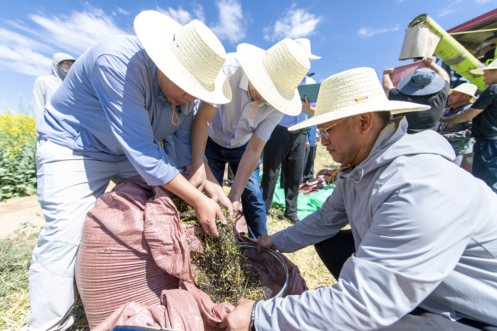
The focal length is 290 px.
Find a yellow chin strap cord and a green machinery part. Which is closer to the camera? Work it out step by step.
Yellow chin strap cord: pixel (348, 165), depth ≈ 80.6 cm
Green machinery part: pixel (453, 52), depth ≈ 276.6 cm
Comparison: 80.6 < 276.6
Answer: yellow chin strap cord
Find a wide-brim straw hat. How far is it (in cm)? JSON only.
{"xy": [353, 98], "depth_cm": 72.2}
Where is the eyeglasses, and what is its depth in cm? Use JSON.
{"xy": [325, 130], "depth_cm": 76.9}
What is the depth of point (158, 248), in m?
0.744
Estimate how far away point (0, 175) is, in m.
1.860
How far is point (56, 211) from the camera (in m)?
0.787
